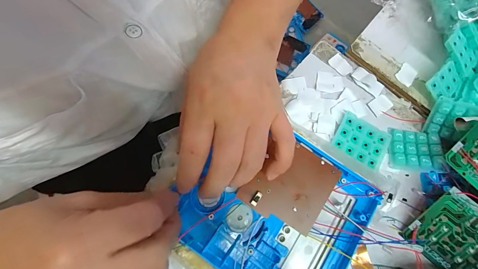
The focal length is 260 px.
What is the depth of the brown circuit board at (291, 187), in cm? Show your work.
Endpoints: (239, 187), (308, 232)
Actual span ≈ 7.6 cm
Apparent span = √((308 - 239)² + (232 - 187)²) = 82 px
Depth = focal length × actual span / apparent span = 260 × 7.6 / 82 = 24.1 cm
